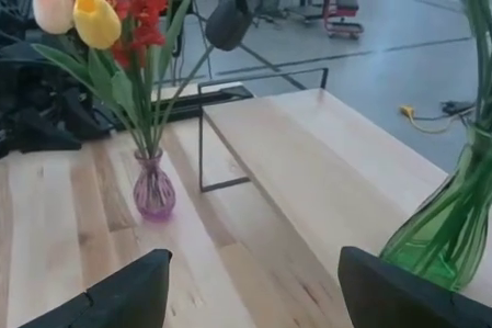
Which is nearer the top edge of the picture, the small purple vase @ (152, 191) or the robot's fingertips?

The small purple vase @ (152, 191)

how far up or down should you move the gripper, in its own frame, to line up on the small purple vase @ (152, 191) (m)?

Down by 0.109 m

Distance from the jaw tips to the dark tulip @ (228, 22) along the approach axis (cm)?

About 24.1 cm

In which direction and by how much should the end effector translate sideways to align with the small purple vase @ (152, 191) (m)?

Left by 0.107 m

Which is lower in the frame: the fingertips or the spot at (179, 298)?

The spot at (179, 298)

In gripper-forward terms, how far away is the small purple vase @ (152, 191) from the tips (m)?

About 0.374 m

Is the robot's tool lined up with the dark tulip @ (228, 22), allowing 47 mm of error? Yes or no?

No

